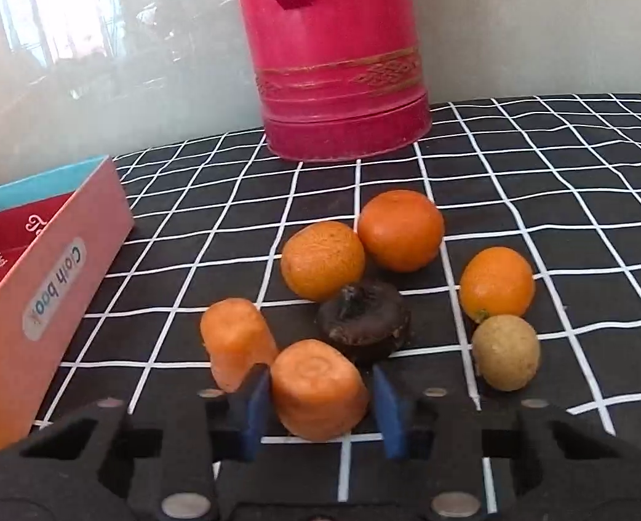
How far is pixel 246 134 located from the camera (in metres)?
0.453

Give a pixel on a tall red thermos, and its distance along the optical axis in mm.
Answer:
(334, 3), 289 mm

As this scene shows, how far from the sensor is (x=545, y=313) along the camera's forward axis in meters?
0.179

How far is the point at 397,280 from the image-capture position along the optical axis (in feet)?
0.712

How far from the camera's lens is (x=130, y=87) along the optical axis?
0.471 meters

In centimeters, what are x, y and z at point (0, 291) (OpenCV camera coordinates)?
(-14.1, 1.3, 16.6)

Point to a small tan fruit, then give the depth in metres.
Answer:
[507, 352], 0.143 metres

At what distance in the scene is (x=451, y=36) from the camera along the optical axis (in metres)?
0.417

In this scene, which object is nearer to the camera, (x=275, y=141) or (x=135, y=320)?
(x=135, y=320)

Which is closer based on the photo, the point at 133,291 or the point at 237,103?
the point at 133,291

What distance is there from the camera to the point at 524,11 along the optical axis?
391 millimetres

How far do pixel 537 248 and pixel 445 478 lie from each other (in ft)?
0.605

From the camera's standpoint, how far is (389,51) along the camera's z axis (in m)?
0.319

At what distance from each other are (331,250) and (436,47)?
334 millimetres

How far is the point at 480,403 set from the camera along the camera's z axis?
151mm

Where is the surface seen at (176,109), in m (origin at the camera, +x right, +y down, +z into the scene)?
(-0.163, -0.172, 0.482)

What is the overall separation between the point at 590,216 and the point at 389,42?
0.193m

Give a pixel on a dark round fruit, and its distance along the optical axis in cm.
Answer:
(363, 320), 17.2 cm

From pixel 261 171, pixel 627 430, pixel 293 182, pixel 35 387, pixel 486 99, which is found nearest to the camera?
pixel 627 430

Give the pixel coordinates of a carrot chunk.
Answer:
(319, 395)

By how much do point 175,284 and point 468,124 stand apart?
28.1cm
